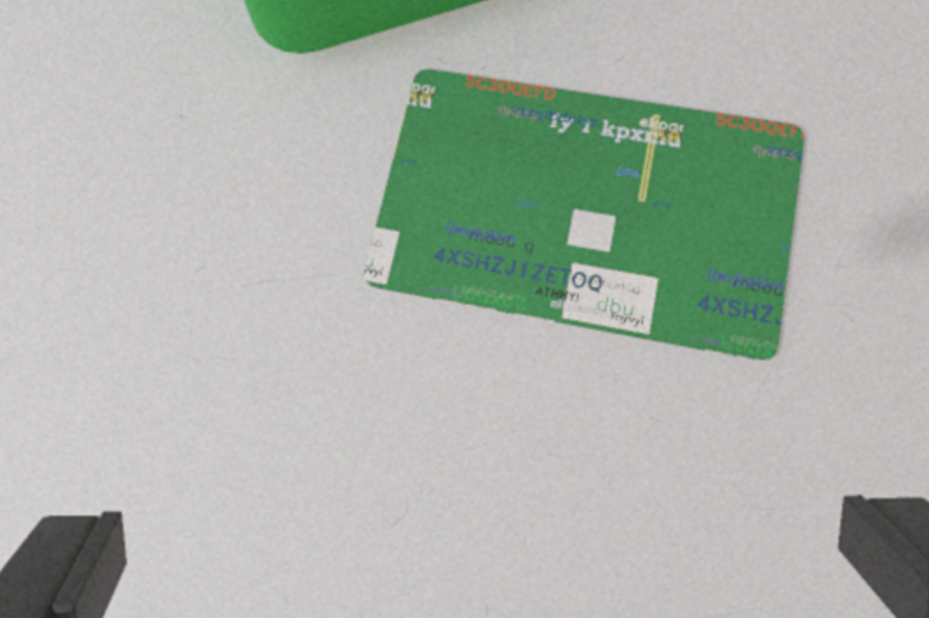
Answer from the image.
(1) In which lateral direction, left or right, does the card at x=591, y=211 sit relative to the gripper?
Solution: right
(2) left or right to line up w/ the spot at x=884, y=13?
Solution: right
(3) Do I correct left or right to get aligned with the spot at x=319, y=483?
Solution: left
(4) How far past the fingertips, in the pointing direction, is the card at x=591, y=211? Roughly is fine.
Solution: about 12 cm
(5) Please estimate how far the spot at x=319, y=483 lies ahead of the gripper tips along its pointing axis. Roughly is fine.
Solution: about 9 cm
